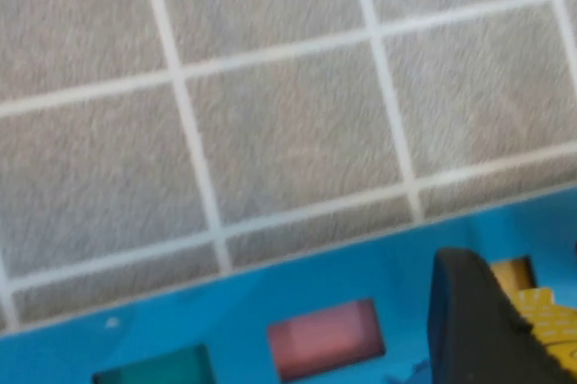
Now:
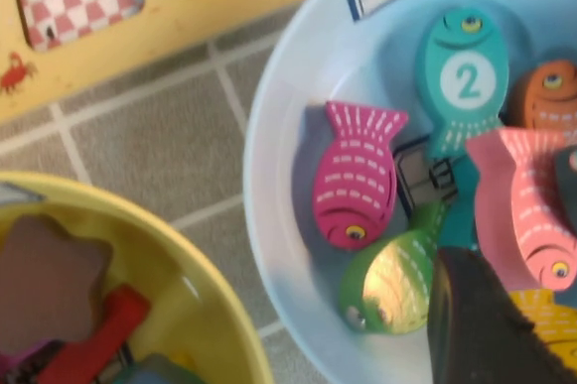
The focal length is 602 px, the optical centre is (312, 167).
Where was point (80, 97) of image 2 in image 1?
out of view
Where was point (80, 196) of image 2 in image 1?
out of view
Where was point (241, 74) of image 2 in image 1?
out of view
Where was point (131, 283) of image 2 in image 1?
out of view
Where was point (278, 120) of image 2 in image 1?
out of view
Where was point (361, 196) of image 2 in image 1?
out of view
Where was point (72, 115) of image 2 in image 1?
out of view
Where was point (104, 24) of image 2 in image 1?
out of view
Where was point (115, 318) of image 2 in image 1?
out of view
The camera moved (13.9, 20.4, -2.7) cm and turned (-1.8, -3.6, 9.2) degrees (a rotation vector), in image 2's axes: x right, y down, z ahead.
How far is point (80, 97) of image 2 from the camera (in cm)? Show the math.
Match in image 1: out of view, so can't triangulate
Depth ≈ 18.3 cm
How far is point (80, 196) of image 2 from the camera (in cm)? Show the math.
Match in image 1: out of view, so can't triangulate
Depth ≈ 13.9 cm
